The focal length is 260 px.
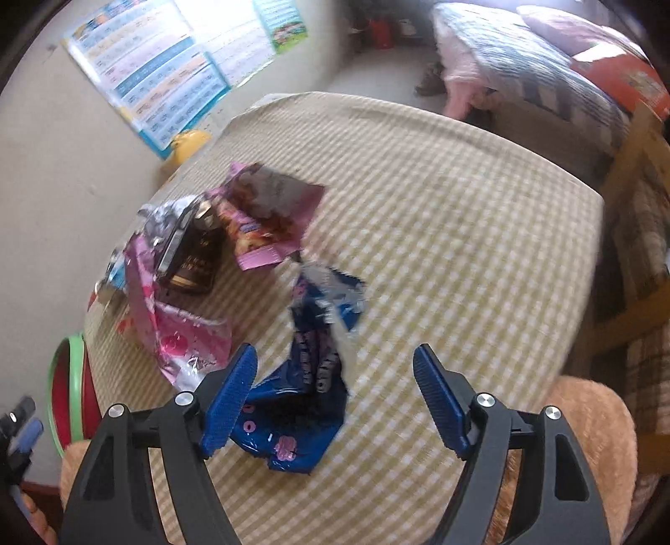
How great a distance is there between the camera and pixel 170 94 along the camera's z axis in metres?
0.481

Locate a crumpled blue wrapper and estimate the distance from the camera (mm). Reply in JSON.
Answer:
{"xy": [310, 377], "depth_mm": 124}

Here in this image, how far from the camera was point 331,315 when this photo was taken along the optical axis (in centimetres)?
11.0

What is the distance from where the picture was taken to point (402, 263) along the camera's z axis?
170 millimetres

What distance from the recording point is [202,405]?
0.228 ft

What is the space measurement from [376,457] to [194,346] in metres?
0.150

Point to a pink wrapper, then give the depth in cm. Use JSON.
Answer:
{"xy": [184, 340], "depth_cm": 17.1}

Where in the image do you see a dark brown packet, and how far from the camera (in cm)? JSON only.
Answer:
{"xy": [197, 260], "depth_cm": 20.0}

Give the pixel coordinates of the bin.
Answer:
[63, 377]

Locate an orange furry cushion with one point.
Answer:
(586, 419)

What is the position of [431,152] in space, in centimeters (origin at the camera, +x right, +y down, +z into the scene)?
(9.0, -12.1, 20.6)

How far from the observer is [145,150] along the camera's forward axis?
48.2cm

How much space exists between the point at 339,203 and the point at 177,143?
614mm

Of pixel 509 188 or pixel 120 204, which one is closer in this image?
pixel 509 188

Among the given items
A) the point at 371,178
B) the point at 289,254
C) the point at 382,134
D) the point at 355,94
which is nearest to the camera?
the point at 289,254

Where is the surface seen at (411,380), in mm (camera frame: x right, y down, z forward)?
(44, 57, 137)

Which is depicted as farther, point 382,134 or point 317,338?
point 382,134

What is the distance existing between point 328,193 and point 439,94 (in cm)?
127.1

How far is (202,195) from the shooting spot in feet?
0.664

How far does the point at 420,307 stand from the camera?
15.4cm

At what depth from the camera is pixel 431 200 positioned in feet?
0.605

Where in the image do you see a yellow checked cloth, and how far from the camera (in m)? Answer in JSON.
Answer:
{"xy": [461, 210], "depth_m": 0.173}

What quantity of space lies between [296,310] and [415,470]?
113 mm
